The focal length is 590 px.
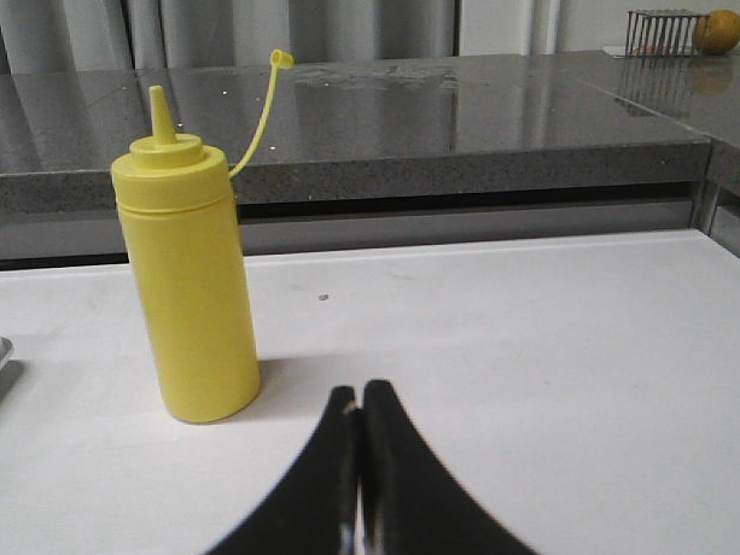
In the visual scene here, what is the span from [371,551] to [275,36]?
3.647ft

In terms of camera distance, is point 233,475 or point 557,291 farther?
point 557,291

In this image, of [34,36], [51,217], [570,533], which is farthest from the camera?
[34,36]

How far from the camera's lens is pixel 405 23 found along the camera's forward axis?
113.1 cm

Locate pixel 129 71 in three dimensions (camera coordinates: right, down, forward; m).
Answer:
(-0.425, -0.364, 1.047)

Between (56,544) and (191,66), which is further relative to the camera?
(191,66)

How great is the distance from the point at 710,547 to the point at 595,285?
0.861 ft

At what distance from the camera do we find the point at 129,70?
3.475 feet

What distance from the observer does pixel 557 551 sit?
0.960 feet

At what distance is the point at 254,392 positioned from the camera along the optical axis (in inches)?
15.54

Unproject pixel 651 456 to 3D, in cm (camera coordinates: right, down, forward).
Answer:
(15.9, 10.1, 34.5)

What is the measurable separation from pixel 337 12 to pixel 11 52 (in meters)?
0.59

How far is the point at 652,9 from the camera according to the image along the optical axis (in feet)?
3.65

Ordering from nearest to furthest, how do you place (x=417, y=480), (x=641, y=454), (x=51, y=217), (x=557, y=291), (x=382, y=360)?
(x=417, y=480)
(x=641, y=454)
(x=382, y=360)
(x=557, y=291)
(x=51, y=217)

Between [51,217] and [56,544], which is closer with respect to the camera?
[56,544]

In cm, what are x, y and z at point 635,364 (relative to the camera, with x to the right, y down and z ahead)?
(18.5, 6.1, 42.1)

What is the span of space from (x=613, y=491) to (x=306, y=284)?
1.010 ft

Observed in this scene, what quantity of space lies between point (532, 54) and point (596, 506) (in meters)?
0.99

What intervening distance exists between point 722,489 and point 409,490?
0.31m

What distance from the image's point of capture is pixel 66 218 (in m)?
0.56

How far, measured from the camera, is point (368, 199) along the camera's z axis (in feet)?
1.92

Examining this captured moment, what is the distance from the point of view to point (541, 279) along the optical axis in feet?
1.76

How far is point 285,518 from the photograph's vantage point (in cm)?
7.4
